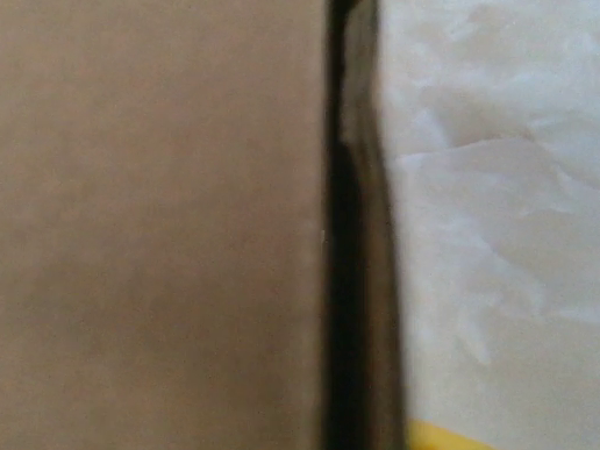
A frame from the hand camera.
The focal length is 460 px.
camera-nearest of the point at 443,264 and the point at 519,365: The point at 519,365
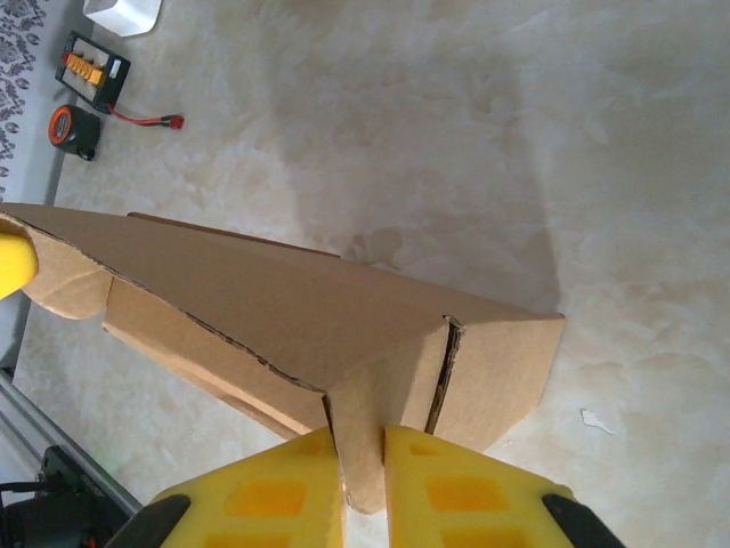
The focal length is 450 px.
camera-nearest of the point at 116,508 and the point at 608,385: The point at 608,385
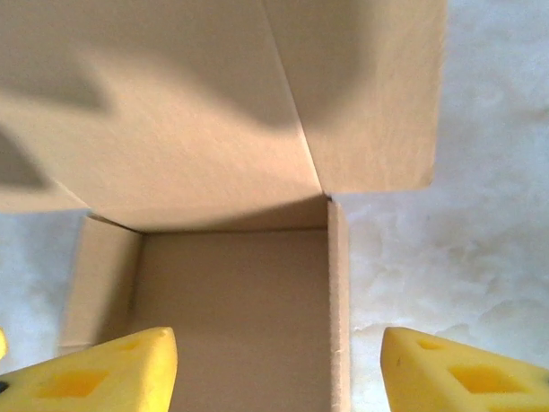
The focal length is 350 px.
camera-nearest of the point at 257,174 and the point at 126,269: The point at 257,174
